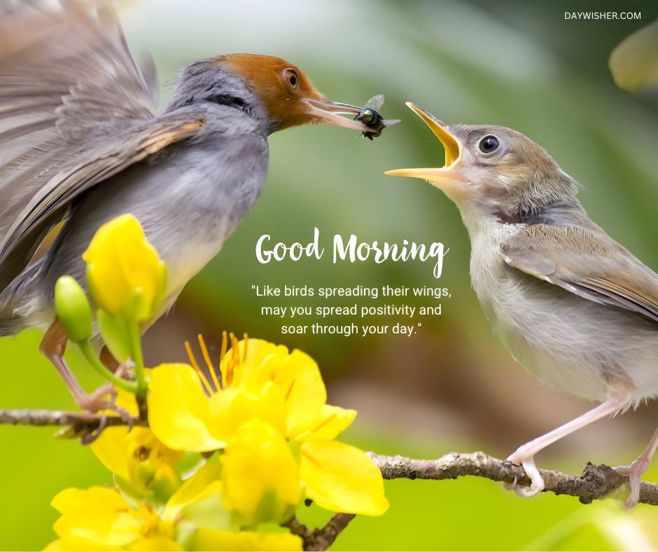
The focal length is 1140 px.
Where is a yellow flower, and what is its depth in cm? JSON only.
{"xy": [274, 405], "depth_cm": 16.4}
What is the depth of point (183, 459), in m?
0.170
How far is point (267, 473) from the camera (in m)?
0.158
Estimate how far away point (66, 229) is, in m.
0.245
